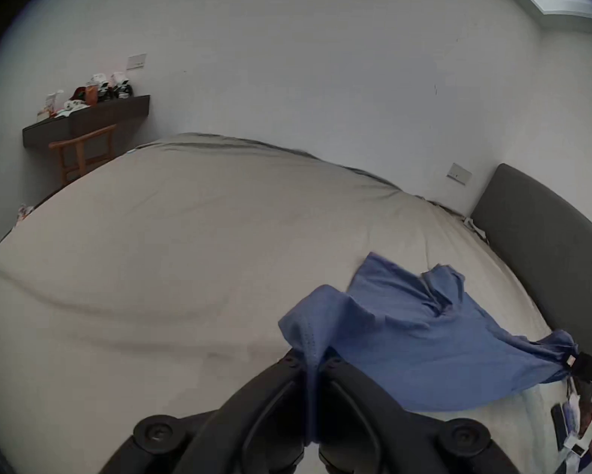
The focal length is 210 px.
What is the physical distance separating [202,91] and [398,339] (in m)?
1.40

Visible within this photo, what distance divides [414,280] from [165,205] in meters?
0.60

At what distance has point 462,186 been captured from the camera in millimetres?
1096

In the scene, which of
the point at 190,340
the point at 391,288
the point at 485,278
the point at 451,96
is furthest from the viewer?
the point at 451,96

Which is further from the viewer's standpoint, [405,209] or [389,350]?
[405,209]

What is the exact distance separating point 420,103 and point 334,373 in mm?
1303

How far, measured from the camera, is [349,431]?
0.05 metres

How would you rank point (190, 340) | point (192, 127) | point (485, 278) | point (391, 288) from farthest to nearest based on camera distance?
1. point (192, 127)
2. point (485, 278)
3. point (391, 288)
4. point (190, 340)

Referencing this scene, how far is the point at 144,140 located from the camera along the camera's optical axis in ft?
3.77

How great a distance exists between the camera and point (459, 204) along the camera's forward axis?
1.17m

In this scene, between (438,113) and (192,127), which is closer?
(438,113)

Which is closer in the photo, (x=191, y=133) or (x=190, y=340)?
(x=190, y=340)

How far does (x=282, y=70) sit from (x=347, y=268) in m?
1.05

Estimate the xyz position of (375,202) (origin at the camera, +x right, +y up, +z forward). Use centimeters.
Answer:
(31.2, 13.9, 80.7)

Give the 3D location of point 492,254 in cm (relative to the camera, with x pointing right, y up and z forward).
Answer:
(103.6, -6.5, 81.4)

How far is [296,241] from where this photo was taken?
0.47m

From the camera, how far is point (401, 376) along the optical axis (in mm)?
225

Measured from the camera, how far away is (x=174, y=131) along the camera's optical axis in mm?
1120

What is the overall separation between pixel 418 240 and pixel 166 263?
71.1 cm

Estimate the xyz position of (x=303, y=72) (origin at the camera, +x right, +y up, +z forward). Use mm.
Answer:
(20, 846, 895)

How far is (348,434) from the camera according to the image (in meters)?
0.06

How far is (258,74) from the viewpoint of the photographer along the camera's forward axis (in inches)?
36.14

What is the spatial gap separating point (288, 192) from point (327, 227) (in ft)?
0.66
